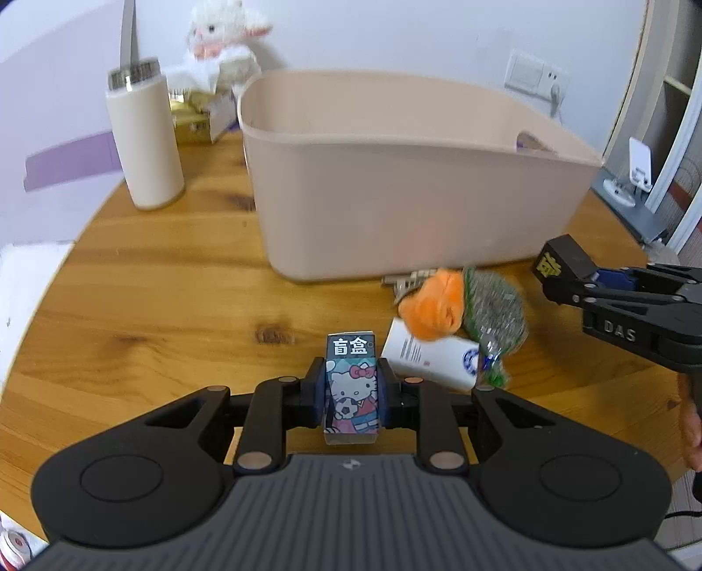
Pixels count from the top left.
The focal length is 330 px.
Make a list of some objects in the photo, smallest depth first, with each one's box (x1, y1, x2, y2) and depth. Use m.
beige storage bin: [238, 70, 601, 280]; 0.164 m
white box: [381, 318, 479, 391]; 0.187 m
white cylindrical bottle: [106, 58, 184, 210]; 0.212 m
yellow tissue box: [169, 90, 237, 144]; 0.375 m
white plush toy: [164, 0, 272, 95]; 0.393 m
white wall socket: [505, 50, 569, 101]; 0.533 m

